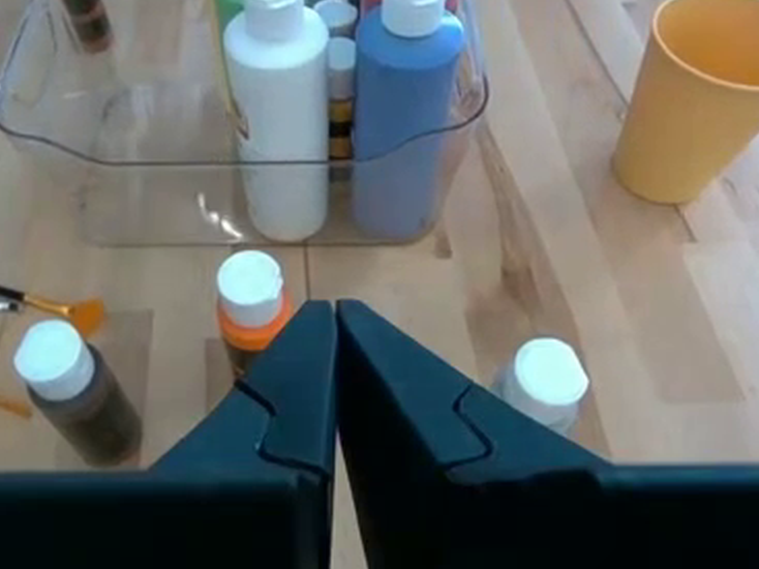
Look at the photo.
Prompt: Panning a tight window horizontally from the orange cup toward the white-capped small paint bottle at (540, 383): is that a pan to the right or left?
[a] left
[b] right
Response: a

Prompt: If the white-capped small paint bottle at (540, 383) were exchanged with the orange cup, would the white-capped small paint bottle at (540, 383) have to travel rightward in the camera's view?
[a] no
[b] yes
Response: b

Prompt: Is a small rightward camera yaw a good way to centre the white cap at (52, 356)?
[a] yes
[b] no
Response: b

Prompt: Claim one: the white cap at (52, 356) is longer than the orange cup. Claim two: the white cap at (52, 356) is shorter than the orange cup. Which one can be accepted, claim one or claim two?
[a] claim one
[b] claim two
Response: b

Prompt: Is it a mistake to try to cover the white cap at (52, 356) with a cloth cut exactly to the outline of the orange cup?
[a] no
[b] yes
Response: a

